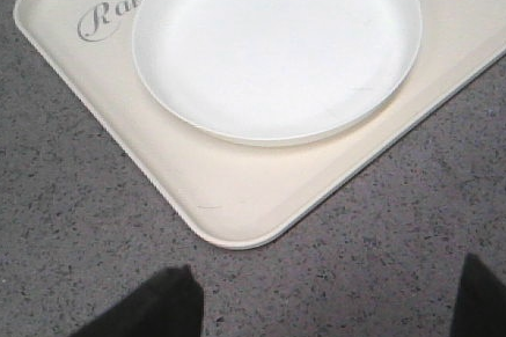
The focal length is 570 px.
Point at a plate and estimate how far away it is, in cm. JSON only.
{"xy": [278, 34], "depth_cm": 38.0}
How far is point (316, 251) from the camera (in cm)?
30.6
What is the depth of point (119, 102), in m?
0.360
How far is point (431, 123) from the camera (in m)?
0.346
